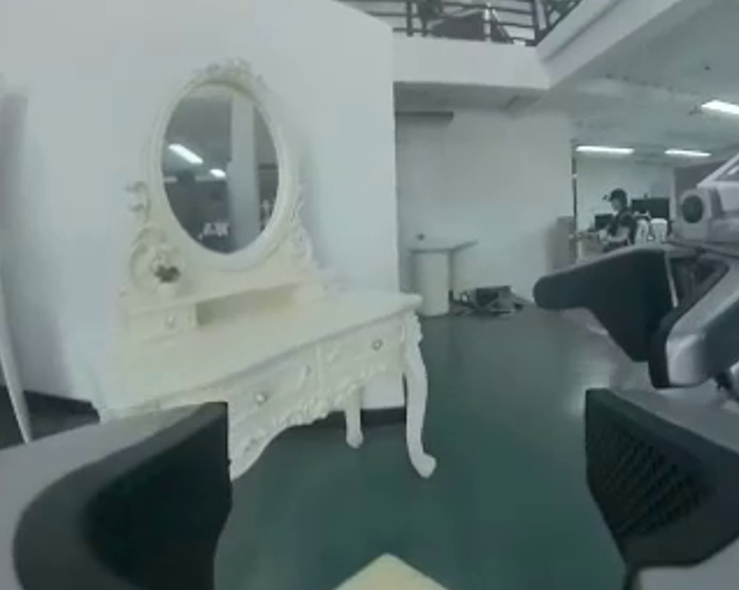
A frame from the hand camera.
- Between the spot at pixel (238,398) and the spot at pixel (614,91), which is at greater depth?
- the spot at pixel (614,91)
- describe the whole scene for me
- A gripper's dark-padded fingers frame a large indoor space with white walls and a green floor. On the left is an ornate cream-white vanity with an oval mirror and curved legs. In the background on the right, a person in a dark cap stands under ceiling lights, and part of some grey and black equipment juts in from the right edge.
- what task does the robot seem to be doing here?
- No clear task is visible; the open gripper is just facing a room with furniture and isn't holding anything obvious.
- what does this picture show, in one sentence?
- A gripper-mounted view of an ornate white vanity with an oval mirror against a white wall, with an open workspace and a person in the background.
- How far is the white dressing table near (266,342) from me, looking through this camera (metres)?
- 0.86 m
- I'm trying to figure out how much farther back the spot at pixel (352,245) is than the spot at pixel (247,63). Any idea (metres)?
- 0.60 m
